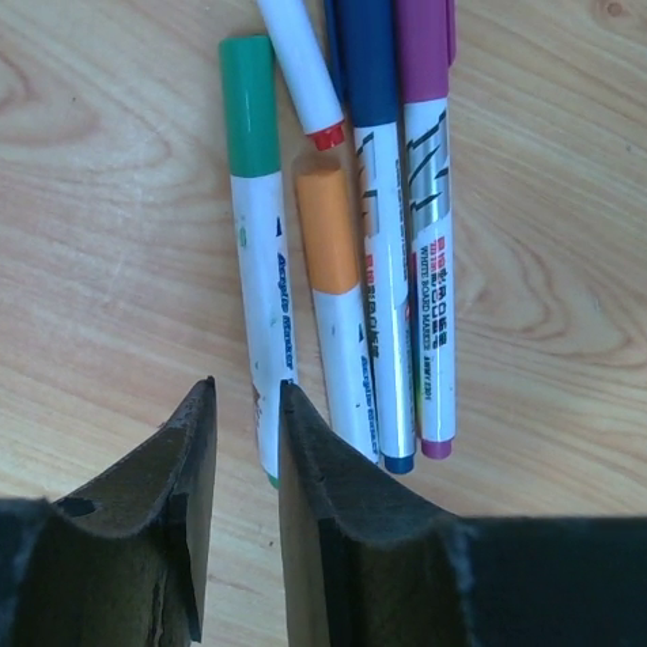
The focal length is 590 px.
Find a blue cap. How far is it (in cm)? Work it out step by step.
Pixel: (360, 21)
Edge pixels: (332, 62), (395, 58)
Size in the image = √((395 − 332)² + (62 − 58)²) = 63 px
True size ≈ 1.4 cm
Distance = focal length × true size / size in the image = 590 × 1.4 / 63 = 13.1 cm
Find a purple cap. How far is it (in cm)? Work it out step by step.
Pixel: (417, 56)
Edge pixels: (400, 49), (453, 47)
Size in the image = √((453 − 400)² + (49 − 47)²) = 53 px
True size ≈ 1.2 cm
Distance = focal length × true size / size in the image = 590 × 1.2 / 53 = 13.4 cm
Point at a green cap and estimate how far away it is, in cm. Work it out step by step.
Pixel: (245, 52)
Edge pixels: (244, 37), (254, 176)
Size in the image = √((254 − 244)² + (176 − 37)²) = 139 px
True size ≈ 3.0 cm
Distance = focal length × true size / size in the image = 590 × 3.0 / 139 = 12.7 cm
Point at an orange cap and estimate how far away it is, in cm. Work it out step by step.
Pixel: (321, 184)
Edge pixels: (318, 163), (337, 294)
Size in the image = √((337 − 318)² + (294 − 163)²) = 132 px
True size ≈ 3.3 cm
Distance = focal length × true size / size in the image = 590 × 3.3 / 132 = 14.8 cm
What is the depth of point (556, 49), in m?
0.14
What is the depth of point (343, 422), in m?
0.17
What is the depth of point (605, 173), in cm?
15.0
